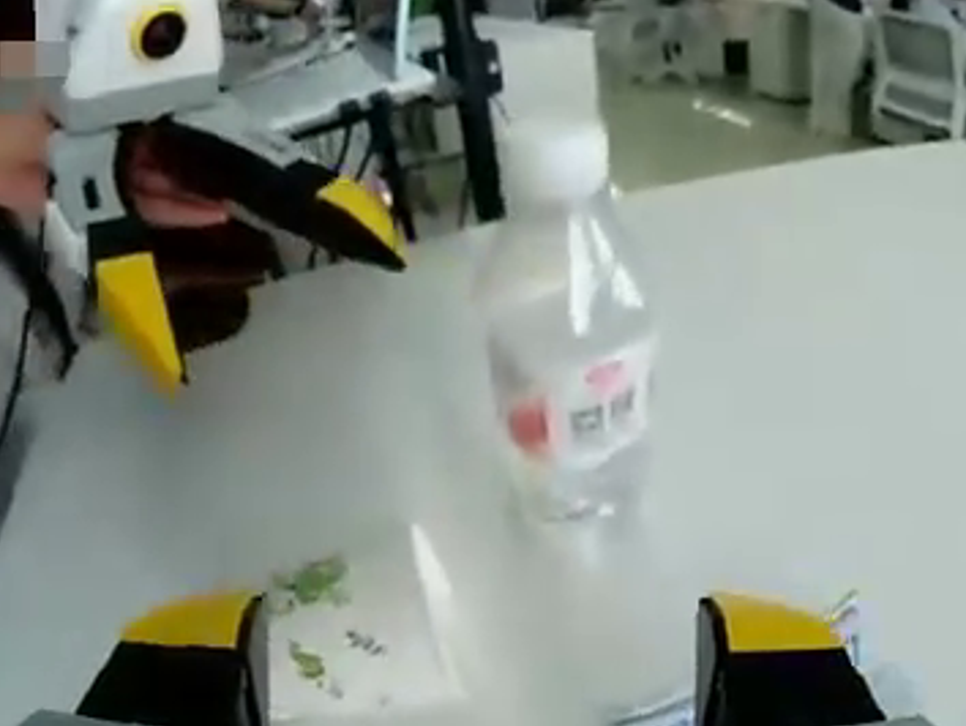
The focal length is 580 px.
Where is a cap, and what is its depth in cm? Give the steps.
Location: (555, 156)
Endpoints: (503, 163), (607, 163)
Apparent size = 607 − 503 = 104 px
True size ≈ 2.9 cm
Distance from the camera = focal length × true size ÷ apparent size = 580 × 2.9 ÷ 104 = 16.2 cm
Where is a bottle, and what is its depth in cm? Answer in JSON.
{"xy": [560, 293], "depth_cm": 16.5}
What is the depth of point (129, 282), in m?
0.163
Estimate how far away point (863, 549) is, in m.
0.201
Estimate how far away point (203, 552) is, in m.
0.263
